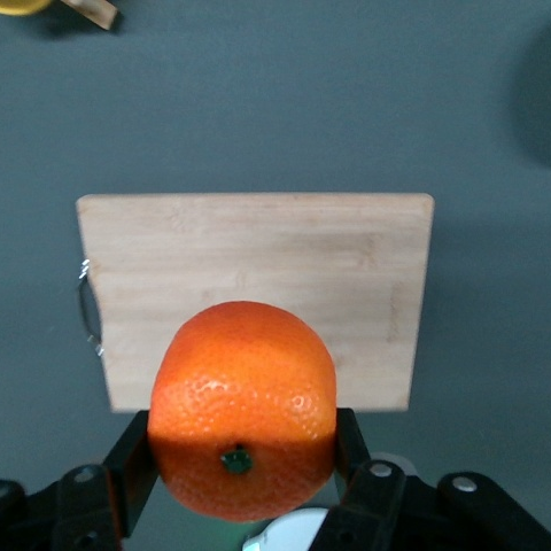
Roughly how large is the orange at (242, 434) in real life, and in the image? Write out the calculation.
Physical span ≈ 7.0 cm
Endpoints: (242, 302), (242, 521)
Span in the image = 521 − 302 = 219 px
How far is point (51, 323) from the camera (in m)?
0.469
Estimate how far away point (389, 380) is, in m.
0.483
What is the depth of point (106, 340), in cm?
46.5
